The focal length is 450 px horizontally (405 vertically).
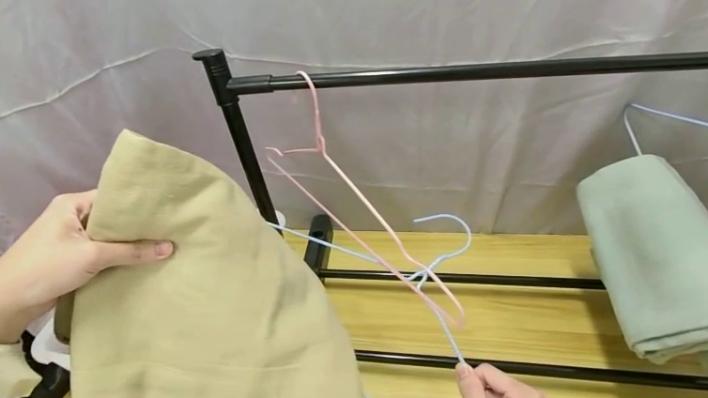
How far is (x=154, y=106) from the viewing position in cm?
69.2

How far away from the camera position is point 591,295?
733 millimetres

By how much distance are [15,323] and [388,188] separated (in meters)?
0.60

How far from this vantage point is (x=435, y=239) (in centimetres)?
84.0

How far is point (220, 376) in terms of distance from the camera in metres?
0.37

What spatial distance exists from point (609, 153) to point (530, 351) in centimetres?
33.9

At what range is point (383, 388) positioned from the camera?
1.992ft

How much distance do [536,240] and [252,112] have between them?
543mm

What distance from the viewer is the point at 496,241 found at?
82.2 centimetres

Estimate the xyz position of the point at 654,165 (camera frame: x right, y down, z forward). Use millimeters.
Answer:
(365, -47, 590)

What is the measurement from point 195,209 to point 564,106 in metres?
0.54

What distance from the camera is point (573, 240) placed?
0.82 m

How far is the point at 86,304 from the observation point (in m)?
0.33

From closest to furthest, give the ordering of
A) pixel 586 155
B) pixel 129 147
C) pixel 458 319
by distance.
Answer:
pixel 129 147
pixel 458 319
pixel 586 155

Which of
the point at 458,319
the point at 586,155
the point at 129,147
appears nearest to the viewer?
the point at 129,147

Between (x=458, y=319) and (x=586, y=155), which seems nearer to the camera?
(x=458, y=319)

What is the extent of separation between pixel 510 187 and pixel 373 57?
0.33 meters

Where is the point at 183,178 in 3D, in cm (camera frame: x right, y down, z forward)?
(-13.5, -1.8, 34.2)

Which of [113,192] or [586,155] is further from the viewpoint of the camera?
[586,155]

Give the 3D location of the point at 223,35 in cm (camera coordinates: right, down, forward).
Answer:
(-17.9, -24.9, 59.1)

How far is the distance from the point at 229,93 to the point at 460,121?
373 millimetres

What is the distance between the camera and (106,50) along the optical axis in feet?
2.05

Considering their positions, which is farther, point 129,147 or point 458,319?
point 458,319
